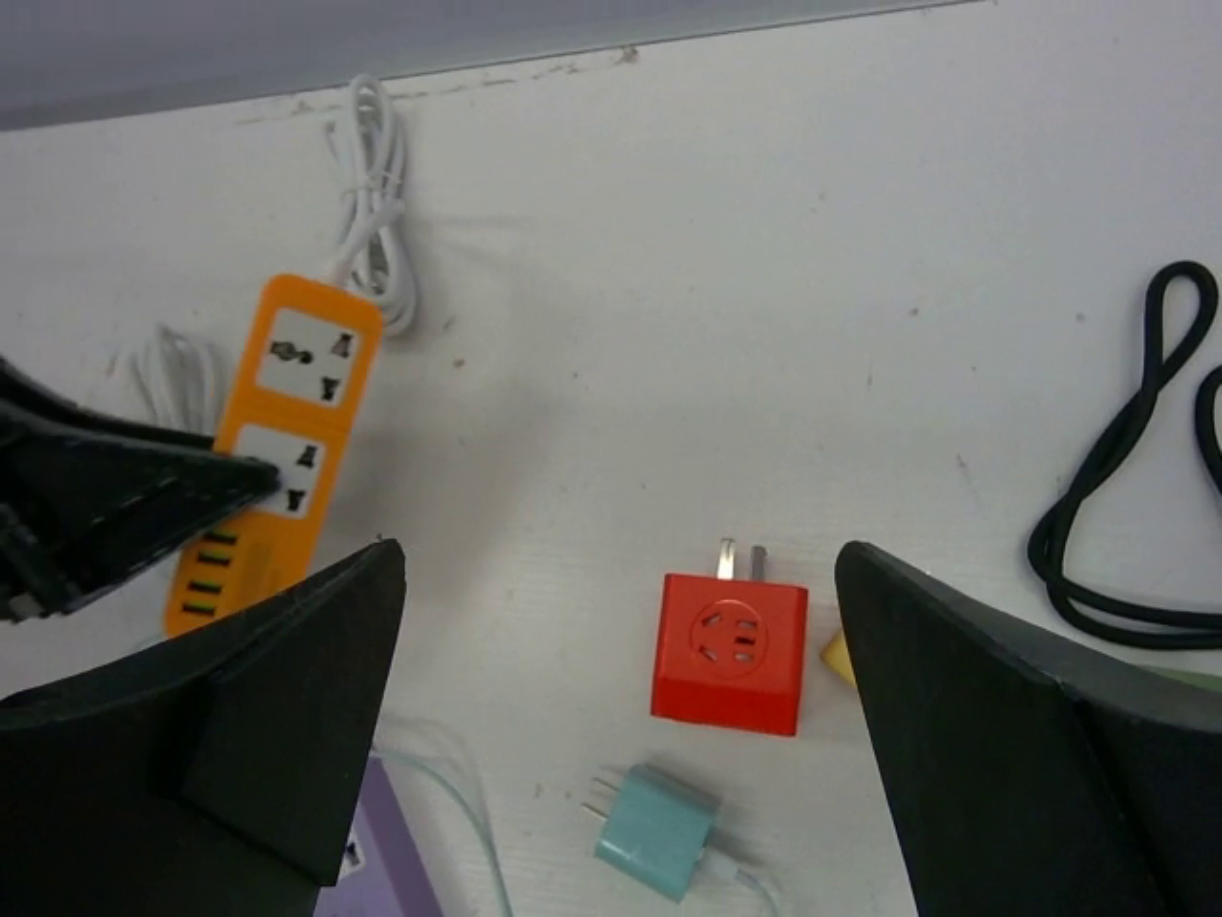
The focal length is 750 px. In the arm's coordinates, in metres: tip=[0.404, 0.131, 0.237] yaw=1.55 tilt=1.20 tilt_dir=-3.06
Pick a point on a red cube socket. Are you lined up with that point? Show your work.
Red cube socket: at (732, 635)
Where the gripper would land, going straight down: (725, 637)
Error right in the image ≈ 0.003 m
Error up in the image ≈ 0.000 m
Image right, in the arm's axes = (cos(yaw), sin(yaw)) = (cos(1.55), sin(1.55)) = (0.021, 1.000)
Image up, in the arm's axes = (-sin(yaw), cos(yaw)) = (-1.000, 0.021)
Move = error right × image right + error up × image up = 0.003 × (0.021, 1.000) + 0.000 × (-1.000, 0.021) = (0.000, 0.003) m
Target = tip + move = (0.404, 0.131) + (0.000, 0.003) = (0.404, 0.134) m
Length of the move = √(0.000² + 0.003²) = 0.003 m
Lined up (within 0.02 m)? 0.003 < 0.02, so yes
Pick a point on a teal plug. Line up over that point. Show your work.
Teal plug: at (659, 820)
Where the gripper would land, going straight down: (725, 637)
Error right in the image ≈ -0.034 m
Error up in the image ≈ -0.074 m
Image right, in the arm's axes = (cos(yaw), sin(yaw)) = (cos(1.55), sin(1.55)) = (0.021, 1.000)
Image up, in the arm's axes = (-sin(yaw), cos(yaw)) = (-1.000, 0.021)
Move = error right × image right + error up × image up = -0.034 × (0.021, 1.000) + (-0.074) × (-1.000, 0.021) = (0.073, -0.036) m
Target = tip + move = (0.404, 0.131) + (0.073, -0.036) = (0.477, 0.095) m
Length of the move = √(0.073² + (-0.036)²) = 0.081 m
Lined up already (within 0.02 m)? 0.081 ≥ 0.02, so no
